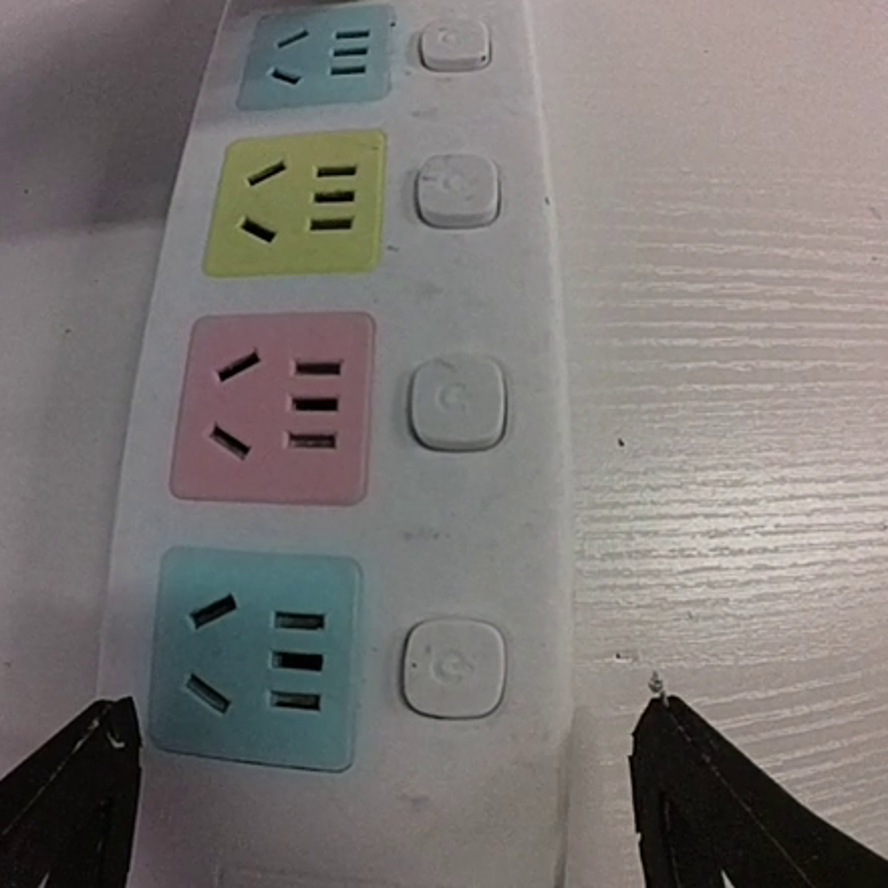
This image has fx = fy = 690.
[INFO] gripper tip distance to the light blue socket located at column 260, row 655: 2.4 centimeters.
